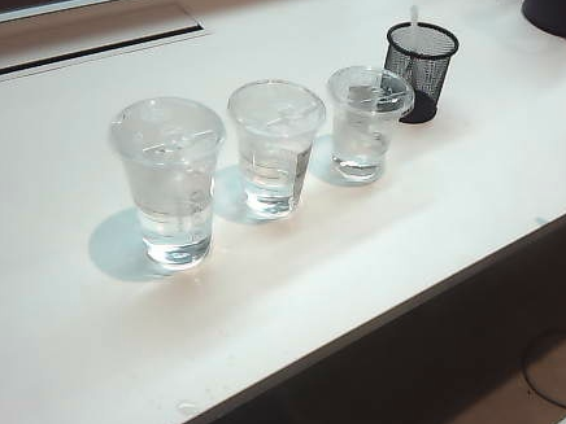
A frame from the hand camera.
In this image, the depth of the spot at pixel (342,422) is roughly 1276 millimetres.
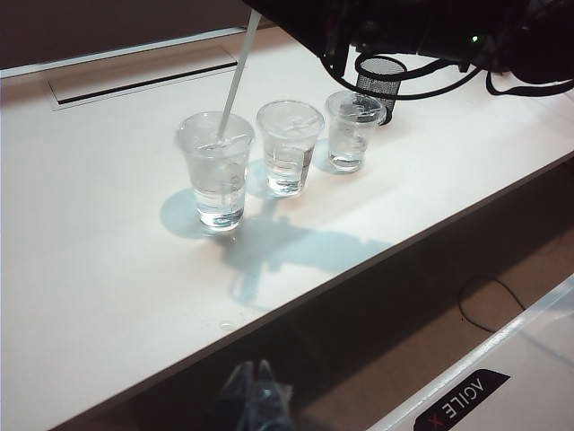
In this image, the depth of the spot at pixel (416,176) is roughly 707 millimetres.
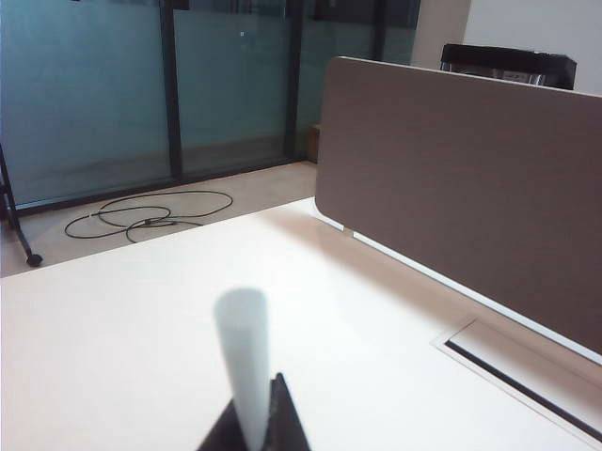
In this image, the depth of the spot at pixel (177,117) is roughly 2717 millimetres.
